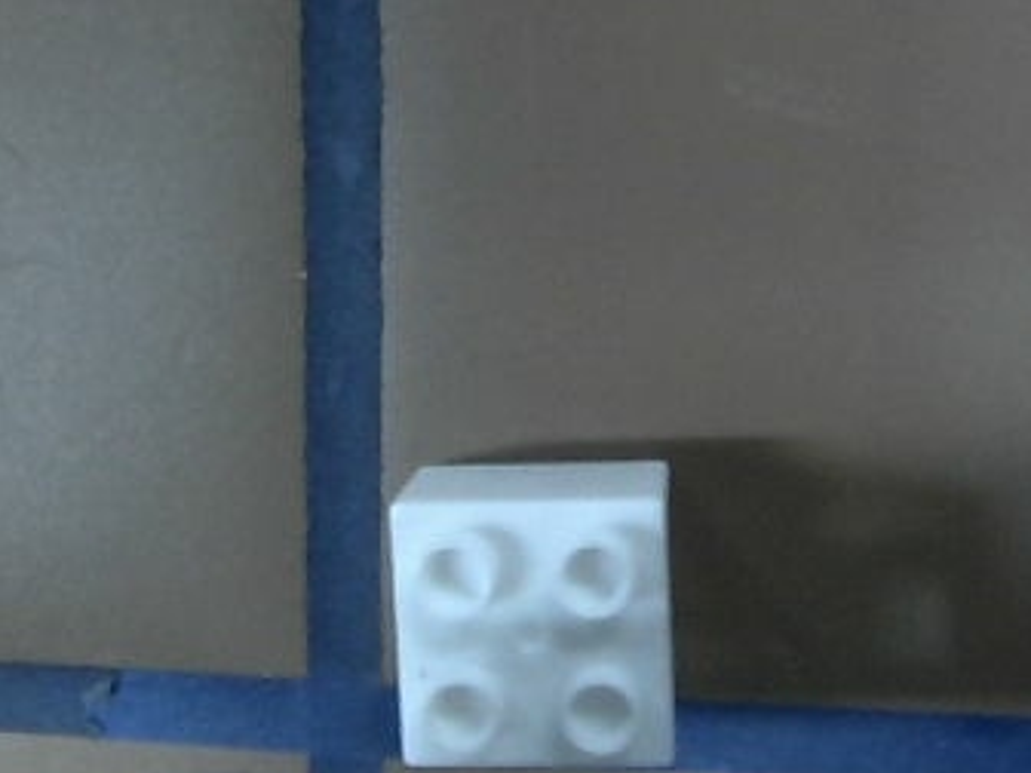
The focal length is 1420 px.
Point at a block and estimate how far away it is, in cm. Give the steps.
Position in the image: (532, 590)
Edges: (528, 467), (535, 765)
Size in the image = sqrt((535 - 528)^2 + (765 - 467)^2) = 298 px
True size: about 3.5 cm
Distance = focal length * true size / size in the image = 1420 * 3.5 / 298 = 16.7 cm
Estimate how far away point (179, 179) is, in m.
0.185
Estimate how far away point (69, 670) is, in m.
0.194
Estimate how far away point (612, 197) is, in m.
0.180
